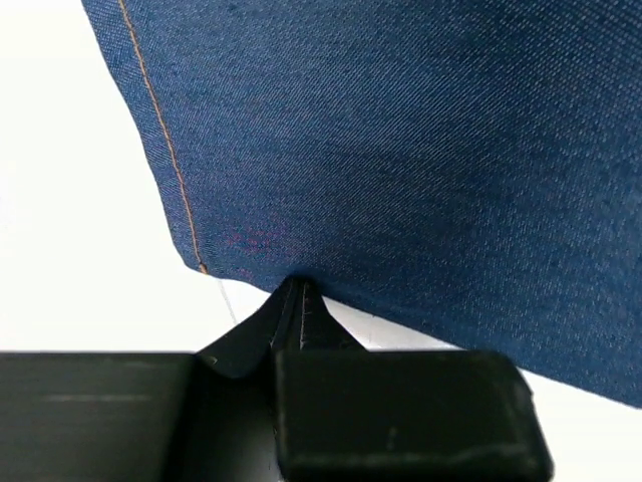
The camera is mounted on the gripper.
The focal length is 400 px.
From the camera, how far is the point at [404, 282]?
a: 7.2 cm
b: 12.2 cm
b: 12.2 cm
Tell me how far into the scene the point at [574, 218] sits, measured from the camera.
a: 12.8 cm
b: 8.9 cm
b: 8.9 cm
From the point at [578, 437], how far is the point at [396, 84]?
a: 32.9 cm
b: 20.1 cm
c: 12.3 cm
d: 53.8 cm
c: 12.3 cm
What's the distance to the point at [295, 404] from the camera position?
a: 2.0 cm
b: 3.2 cm
c: 1.3 cm
b: 3.2 cm
Which of the point at [217, 185] and the point at [625, 238] is at the greater distance from the camera?
a: the point at [625, 238]
b: the point at [217, 185]
b: the point at [217, 185]
The point at [404, 282] from the point at [574, 218], distance?
a: 6.9 cm
b: 4.9 cm
c: 9.7 cm
b: 4.9 cm
Compare the depth of the point at [578, 437] and the point at [396, 84]. Which is farther?
a: the point at [578, 437]
b: the point at [396, 84]
a: the point at [578, 437]
